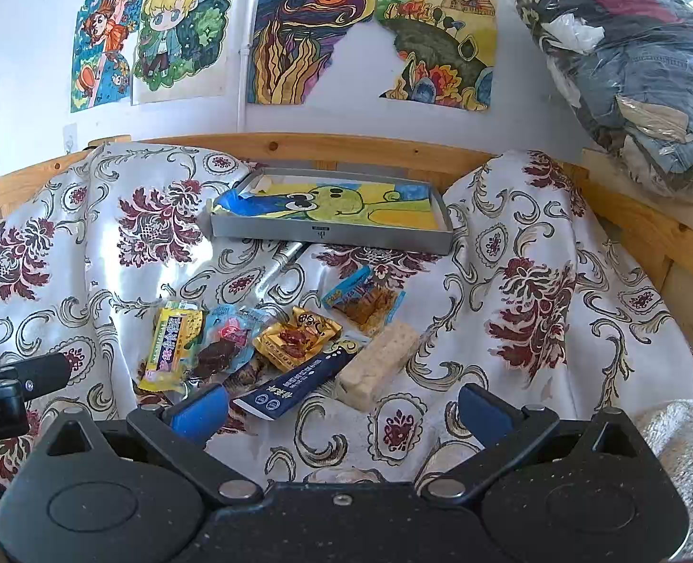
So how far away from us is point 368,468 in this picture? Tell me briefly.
25.6 centimetres or so.
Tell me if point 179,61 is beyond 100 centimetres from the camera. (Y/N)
N.
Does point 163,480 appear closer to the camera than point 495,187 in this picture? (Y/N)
Y.
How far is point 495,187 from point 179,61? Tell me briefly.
Roughly 74.4 centimetres.
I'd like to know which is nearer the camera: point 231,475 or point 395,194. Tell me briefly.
It looks like point 231,475 is nearer.
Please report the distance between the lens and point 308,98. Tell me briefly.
Approximately 69.6 centimetres.
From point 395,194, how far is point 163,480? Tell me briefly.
My estimate is 67.3 centimetres.
